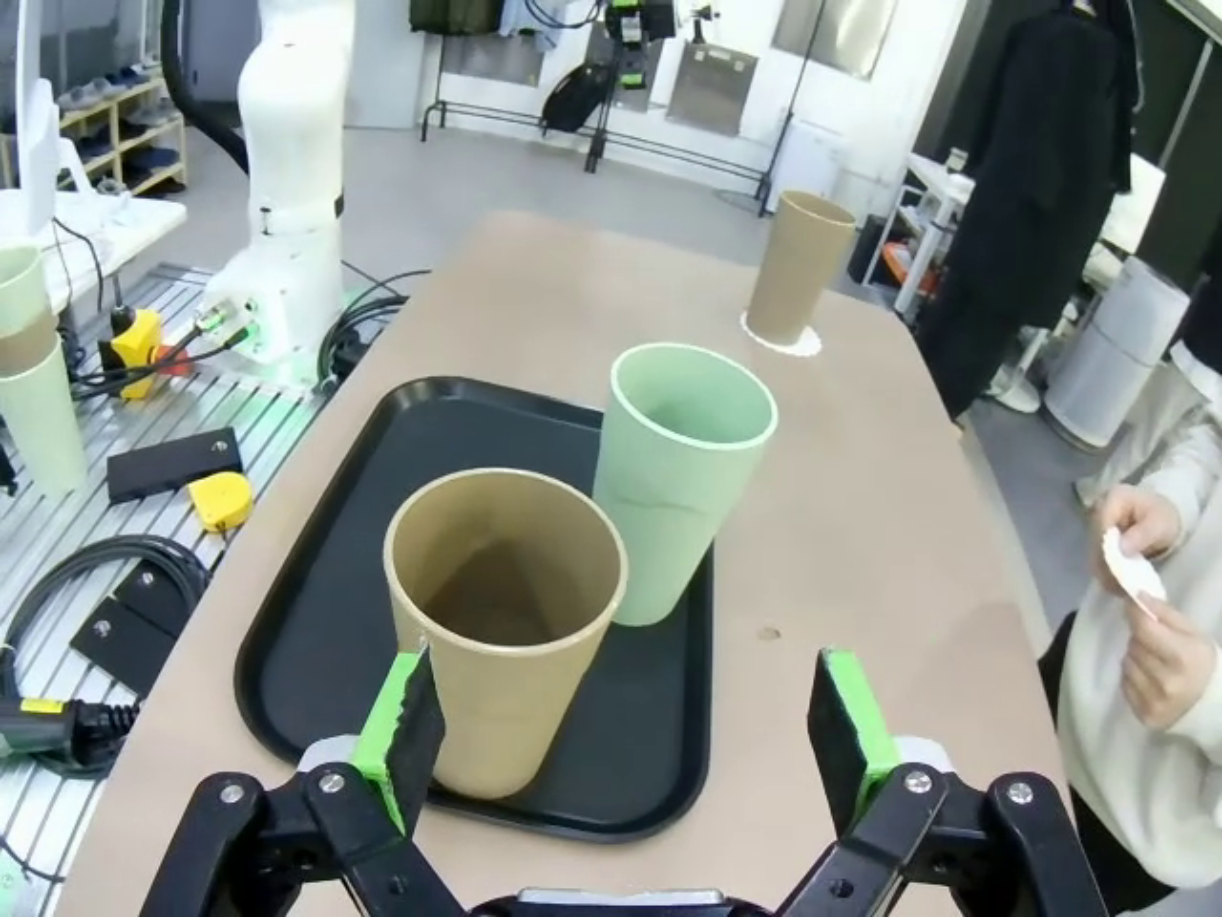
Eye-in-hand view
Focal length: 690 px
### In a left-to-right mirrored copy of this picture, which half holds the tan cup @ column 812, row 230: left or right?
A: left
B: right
A: left

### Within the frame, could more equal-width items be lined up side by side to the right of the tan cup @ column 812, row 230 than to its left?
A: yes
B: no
B: no

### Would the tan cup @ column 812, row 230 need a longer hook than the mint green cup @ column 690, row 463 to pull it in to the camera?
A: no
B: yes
B: yes

